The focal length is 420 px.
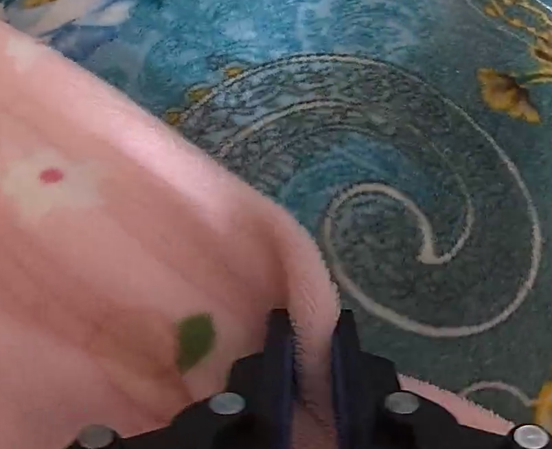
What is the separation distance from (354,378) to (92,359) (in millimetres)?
87

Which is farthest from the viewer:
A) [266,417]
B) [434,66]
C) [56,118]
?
[434,66]

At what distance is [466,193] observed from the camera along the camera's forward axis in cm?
14.6

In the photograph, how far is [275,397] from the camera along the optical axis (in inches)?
3.26

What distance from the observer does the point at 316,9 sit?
0.18 meters

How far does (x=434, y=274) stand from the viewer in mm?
136

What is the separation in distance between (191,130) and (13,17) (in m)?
0.16

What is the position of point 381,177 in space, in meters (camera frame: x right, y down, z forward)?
(0.038, -0.017, 0.149)

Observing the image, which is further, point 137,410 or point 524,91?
point 524,91

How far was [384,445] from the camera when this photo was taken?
0.07 meters

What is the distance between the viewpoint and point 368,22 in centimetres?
17.7

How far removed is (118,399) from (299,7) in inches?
7.07

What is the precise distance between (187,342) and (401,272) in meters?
0.07

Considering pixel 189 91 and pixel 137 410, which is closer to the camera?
pixel 137 410

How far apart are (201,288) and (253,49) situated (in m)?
0.11

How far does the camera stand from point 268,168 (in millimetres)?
151

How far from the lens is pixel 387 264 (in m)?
0.14

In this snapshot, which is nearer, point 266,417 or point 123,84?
point 266,417

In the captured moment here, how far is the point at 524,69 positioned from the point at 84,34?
0.717 ft

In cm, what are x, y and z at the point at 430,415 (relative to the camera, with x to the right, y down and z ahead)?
(2.9, 3.7, 7.2)

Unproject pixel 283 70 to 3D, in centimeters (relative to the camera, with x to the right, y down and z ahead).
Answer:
(0.3, -6.4, 16.7)

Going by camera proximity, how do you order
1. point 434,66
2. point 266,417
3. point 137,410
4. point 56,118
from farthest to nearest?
point 434,66, point 56,118, point 137,410, point 266,417

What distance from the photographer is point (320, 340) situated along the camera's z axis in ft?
0.36
